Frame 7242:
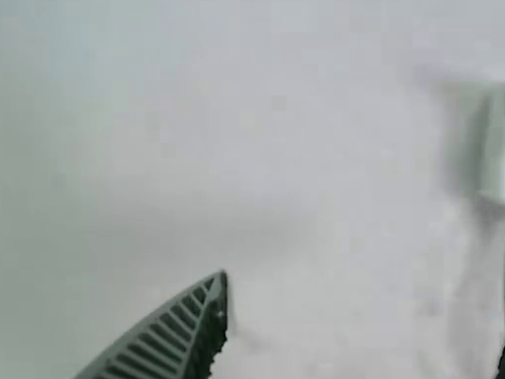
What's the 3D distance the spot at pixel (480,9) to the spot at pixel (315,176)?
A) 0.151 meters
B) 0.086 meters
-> B
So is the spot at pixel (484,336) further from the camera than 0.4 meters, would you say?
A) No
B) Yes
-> A
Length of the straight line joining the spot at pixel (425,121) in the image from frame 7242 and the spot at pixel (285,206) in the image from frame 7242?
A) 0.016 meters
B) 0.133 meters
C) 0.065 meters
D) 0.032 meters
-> C
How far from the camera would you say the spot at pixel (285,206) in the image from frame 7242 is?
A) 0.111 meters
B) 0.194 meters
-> B
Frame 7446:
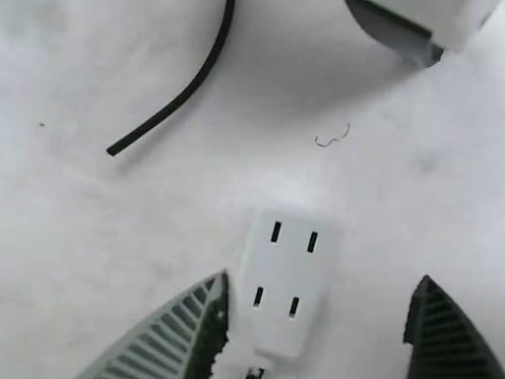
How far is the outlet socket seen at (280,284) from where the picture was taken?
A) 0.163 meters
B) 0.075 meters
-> A
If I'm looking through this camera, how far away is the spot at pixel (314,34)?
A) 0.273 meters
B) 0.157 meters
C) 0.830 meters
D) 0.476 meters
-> B
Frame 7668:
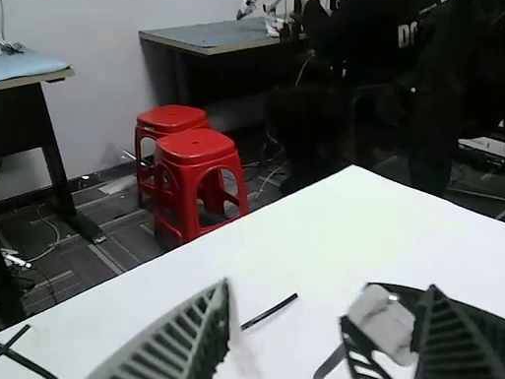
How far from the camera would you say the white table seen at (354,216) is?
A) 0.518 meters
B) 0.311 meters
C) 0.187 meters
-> A
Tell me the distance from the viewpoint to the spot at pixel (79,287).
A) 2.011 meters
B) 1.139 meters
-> B
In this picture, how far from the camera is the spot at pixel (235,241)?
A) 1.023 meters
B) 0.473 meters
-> B
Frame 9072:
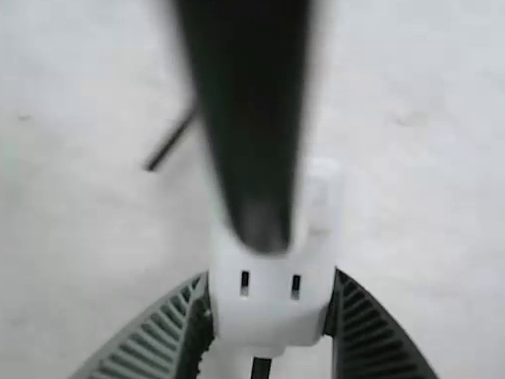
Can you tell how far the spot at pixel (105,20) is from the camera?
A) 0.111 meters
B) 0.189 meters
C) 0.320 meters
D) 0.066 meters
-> A
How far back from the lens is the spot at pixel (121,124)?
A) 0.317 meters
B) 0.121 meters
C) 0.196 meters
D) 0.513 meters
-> B
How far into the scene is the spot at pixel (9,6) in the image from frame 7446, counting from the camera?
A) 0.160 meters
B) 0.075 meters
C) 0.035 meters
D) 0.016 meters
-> A
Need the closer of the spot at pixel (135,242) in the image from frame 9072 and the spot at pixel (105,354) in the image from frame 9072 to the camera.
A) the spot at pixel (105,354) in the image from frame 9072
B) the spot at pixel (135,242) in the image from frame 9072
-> A
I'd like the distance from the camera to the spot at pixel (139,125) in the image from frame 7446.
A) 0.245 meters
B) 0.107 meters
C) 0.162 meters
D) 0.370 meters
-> C
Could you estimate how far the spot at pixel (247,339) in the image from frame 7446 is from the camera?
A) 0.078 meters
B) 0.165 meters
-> B
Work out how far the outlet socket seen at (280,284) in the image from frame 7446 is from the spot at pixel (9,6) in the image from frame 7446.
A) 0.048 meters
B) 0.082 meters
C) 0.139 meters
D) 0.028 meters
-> C
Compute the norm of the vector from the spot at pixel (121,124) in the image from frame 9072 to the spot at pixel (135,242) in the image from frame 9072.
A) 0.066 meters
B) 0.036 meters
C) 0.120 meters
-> B
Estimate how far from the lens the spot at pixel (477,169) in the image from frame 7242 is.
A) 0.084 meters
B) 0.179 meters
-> B
